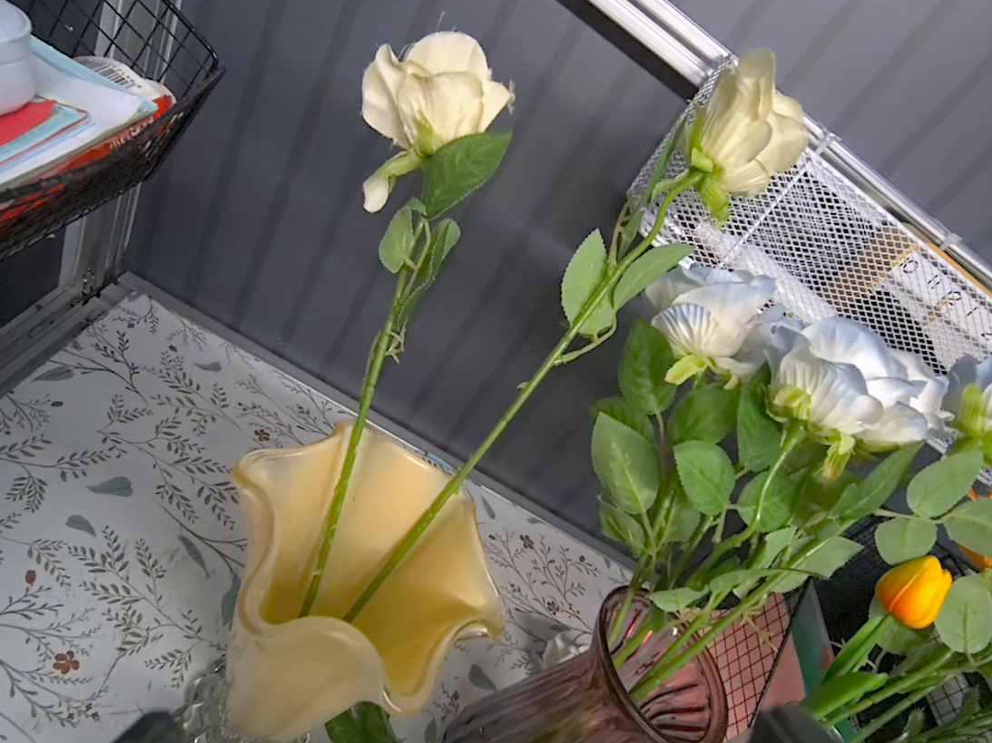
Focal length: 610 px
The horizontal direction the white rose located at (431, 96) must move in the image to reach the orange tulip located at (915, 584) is right.
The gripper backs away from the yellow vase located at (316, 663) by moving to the right.
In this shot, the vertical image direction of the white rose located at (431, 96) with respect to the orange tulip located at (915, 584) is up.
